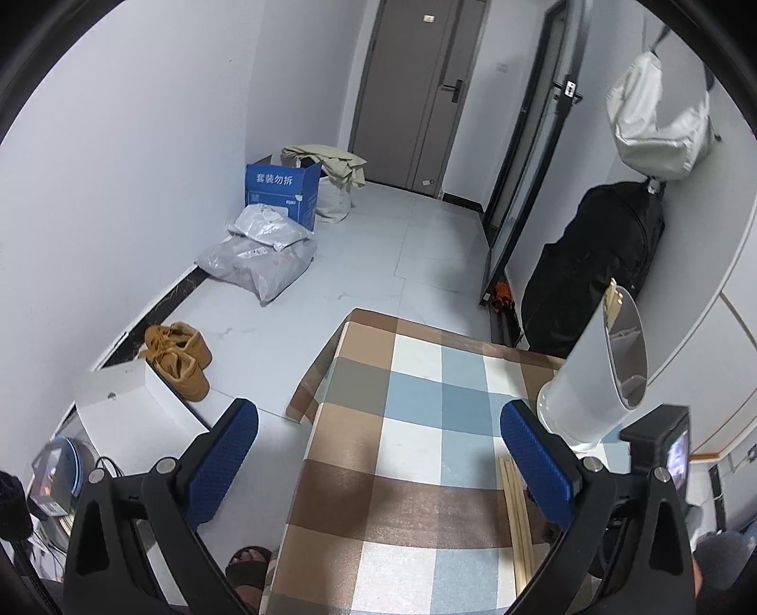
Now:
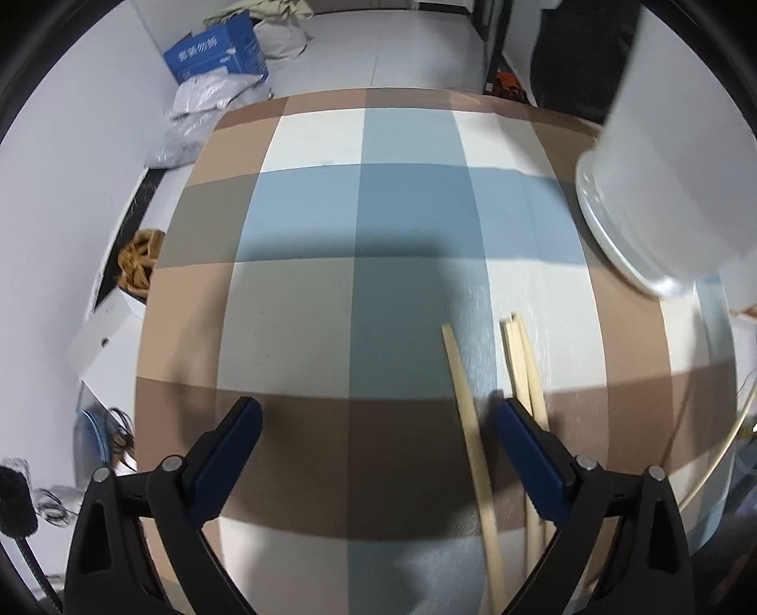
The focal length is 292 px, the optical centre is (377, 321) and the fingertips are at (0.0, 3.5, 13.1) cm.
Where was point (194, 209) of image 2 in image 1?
[350, 376]
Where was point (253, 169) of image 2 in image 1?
[386, 366]
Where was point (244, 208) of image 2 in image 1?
[385, 389]
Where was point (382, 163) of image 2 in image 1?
[451, 385]
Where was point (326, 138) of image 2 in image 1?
[424, 361]
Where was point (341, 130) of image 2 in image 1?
[430, 358]
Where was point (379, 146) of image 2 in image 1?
[450, 374]
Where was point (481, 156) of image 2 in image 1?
[495, 386]
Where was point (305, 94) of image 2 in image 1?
[407, 320]
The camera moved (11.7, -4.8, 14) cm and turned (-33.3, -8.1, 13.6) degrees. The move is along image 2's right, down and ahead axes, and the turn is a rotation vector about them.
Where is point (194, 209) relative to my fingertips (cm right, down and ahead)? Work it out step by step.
Same point in image 1: (350, 376)
Lens distortion: too large to triangulate
Depth by eye: about 14.1 cm
Right of the camera: about -11.0 cm
Down from the camera: about -6.8 cm
Offset = (right, down, depth) - fingertips = (-11.0, -6.8, 14.1) - (0.0, 3.5, 13.1) = (-11.0, -10.3, 1.0) cm
Between the fingers? no
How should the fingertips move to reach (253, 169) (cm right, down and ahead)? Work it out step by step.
Same point in image 1: (386, 366)
Lens distortion: too large to triangulate
Depth by eye: about 14.6 cm
Right of the camera: about -7.4 cm
Down from the camera: about -9.1 cm
Offset = (right, down, depth) - fingertips = (-7.4, -9.1, 14.6) - (0.0, 3.5, 13.1) = (-7.4, -12.6, 1.5) cm
Between the fingers? no
